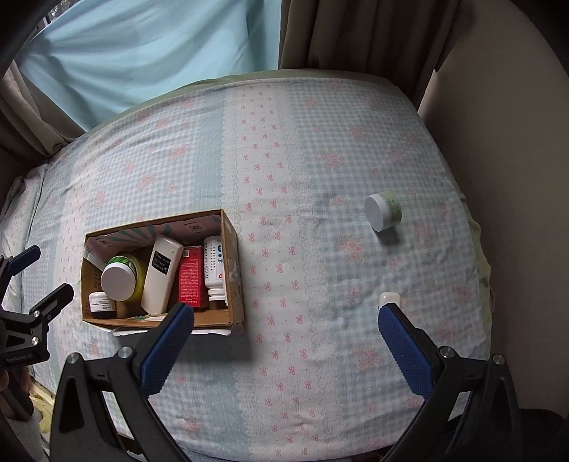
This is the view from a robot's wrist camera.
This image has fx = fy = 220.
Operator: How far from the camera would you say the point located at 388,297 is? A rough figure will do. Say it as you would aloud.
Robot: three hundred forty-six millimetres
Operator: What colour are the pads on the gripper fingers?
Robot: The pads on the gripper fingers are dark blue.
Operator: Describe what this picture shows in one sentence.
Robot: Black and blue robot grippers reach over a patterned cloth, where a cardboard box holds several bottles and containers and a couple of white items lie to the right.
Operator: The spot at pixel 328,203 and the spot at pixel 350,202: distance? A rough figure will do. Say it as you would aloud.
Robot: forty-four millimetres
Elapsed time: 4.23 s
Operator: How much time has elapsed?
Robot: The elapsed time is 4.23 s.
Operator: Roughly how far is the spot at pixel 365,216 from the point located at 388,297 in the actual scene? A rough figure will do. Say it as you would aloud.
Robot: one hundred fifty-five millimetres
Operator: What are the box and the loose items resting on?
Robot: A checked and floral patterned cloth
